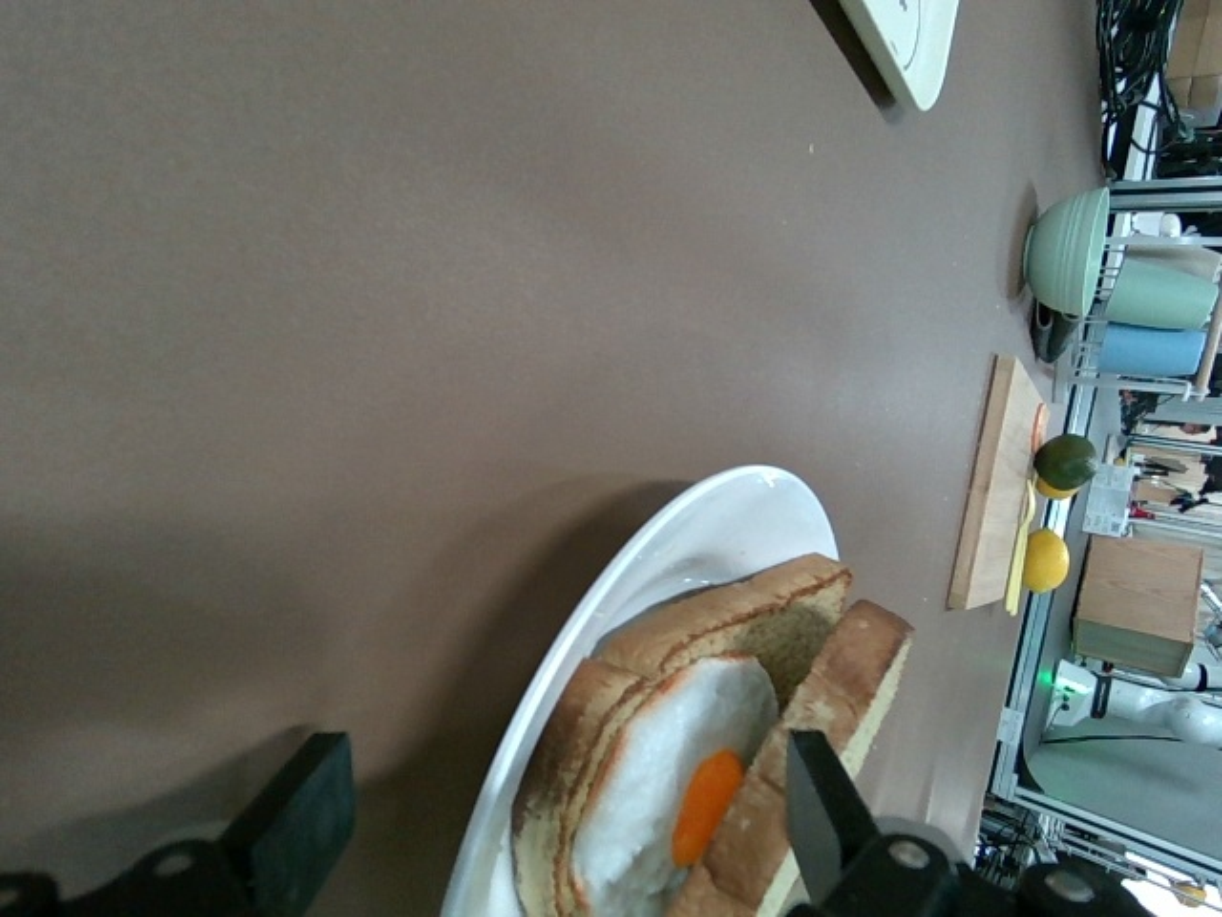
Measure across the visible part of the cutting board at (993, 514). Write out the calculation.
Real size: about 23.7 cm
Edges: (975, 607), (1022, 367)
Apparent size = sqrt((1022 - 975)^2 + (607 - 367)^2) = 245 px
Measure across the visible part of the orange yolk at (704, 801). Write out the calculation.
Real size: about 3.5 cm
Edges: (674, 859), (732, 751)
Apparent size = sqrt((732 - 674)^2 + (859 - 751)^2) = 123 px
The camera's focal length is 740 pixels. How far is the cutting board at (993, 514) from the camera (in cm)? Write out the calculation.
Distance = focal length * real size / apparent size = 740 * 23.7 / 245 = 71.6 cm
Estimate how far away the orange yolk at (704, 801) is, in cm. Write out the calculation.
Distance = focal length * real size / apparent size = 740 * 3.5 / 123 = 21.1 cm
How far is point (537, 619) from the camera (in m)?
0.204
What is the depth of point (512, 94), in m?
0.166
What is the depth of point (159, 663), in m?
0.124
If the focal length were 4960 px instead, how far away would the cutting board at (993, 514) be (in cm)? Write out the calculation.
Distance = focal length * real size / apparent size = 4960 * 23.7 / 245 = 479.8 cm
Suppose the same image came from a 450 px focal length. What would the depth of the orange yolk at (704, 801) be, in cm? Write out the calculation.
Distance = focal length * real size / apparent size = 450 * 3.5 / 123 = 12.8 cm
